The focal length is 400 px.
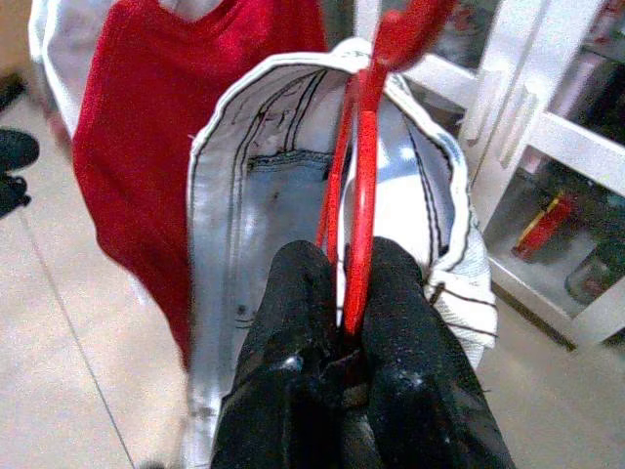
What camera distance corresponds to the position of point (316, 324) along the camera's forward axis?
0.064m

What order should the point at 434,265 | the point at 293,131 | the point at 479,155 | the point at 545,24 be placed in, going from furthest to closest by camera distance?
the point at 479,155
the point at 545,24
the point at 293,131
the point at 434,265

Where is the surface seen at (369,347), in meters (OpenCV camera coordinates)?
(0.009, 0.019, 0.064)

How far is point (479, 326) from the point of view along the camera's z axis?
0.266 ft

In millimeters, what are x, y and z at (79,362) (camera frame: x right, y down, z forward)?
(-516, 296, 870)

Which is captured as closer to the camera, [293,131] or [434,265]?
[434,265]

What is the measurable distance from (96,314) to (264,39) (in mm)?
853

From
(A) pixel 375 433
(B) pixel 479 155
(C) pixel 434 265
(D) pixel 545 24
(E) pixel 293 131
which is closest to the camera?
(A) pixel 375 433

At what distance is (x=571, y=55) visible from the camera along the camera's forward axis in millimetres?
522

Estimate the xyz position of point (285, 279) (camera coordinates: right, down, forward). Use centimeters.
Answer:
(-0.5, 0.9, 7.4)

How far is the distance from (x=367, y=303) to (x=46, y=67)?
285 mm

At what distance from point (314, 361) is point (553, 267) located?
3.065 feet

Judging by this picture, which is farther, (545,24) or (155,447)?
(155,447)

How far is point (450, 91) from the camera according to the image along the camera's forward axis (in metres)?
0.708

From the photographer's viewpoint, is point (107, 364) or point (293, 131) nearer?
point (293, 131)

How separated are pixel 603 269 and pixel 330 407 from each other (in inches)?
34.18

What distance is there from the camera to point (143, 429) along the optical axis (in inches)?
31.27

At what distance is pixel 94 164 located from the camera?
22.2 cm

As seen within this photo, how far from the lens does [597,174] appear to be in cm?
57.1

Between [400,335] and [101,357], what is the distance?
38.87 inches

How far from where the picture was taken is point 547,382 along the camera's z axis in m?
0.853

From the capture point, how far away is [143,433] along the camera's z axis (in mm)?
790

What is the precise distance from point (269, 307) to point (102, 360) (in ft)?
3.176
